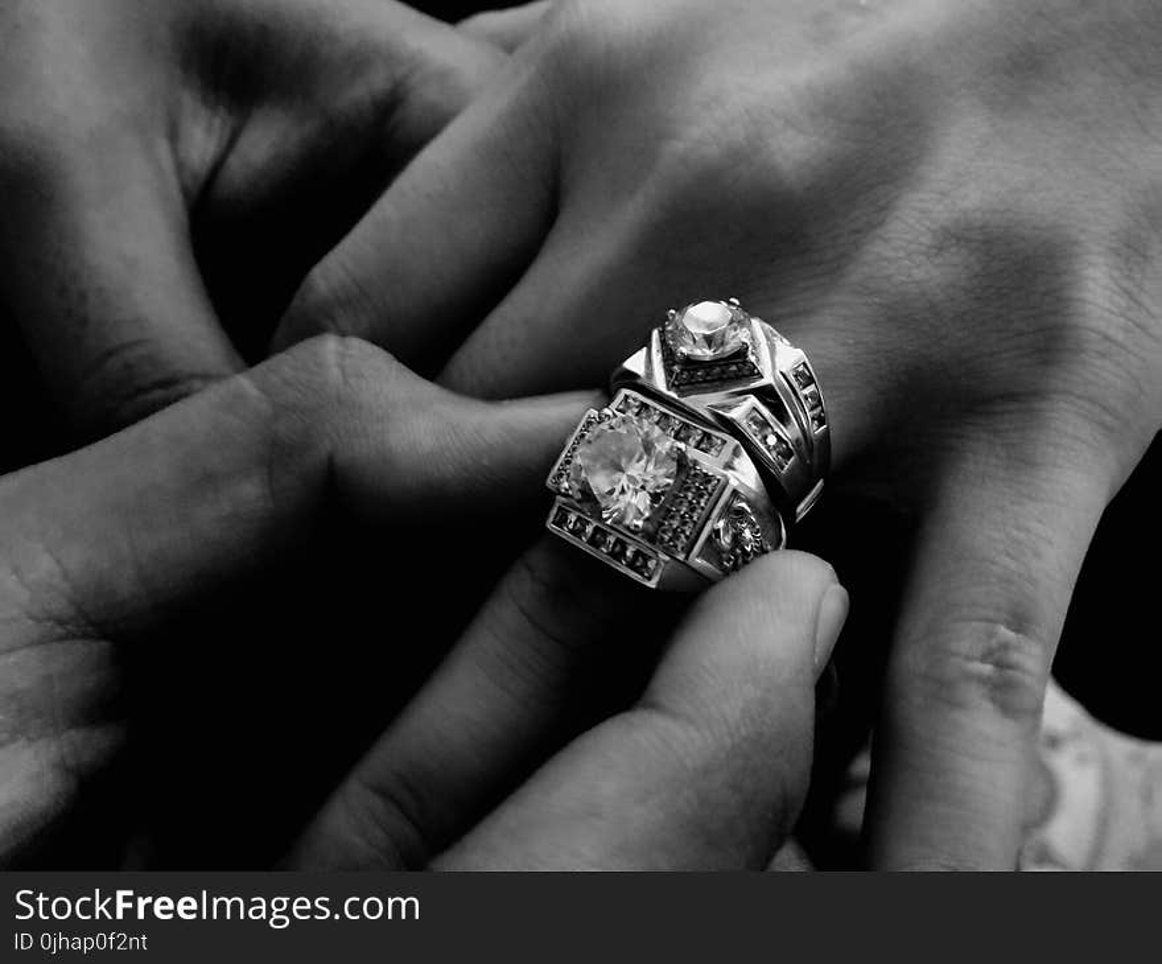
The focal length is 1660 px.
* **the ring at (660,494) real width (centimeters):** 2.4
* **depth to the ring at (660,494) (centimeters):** 16.7
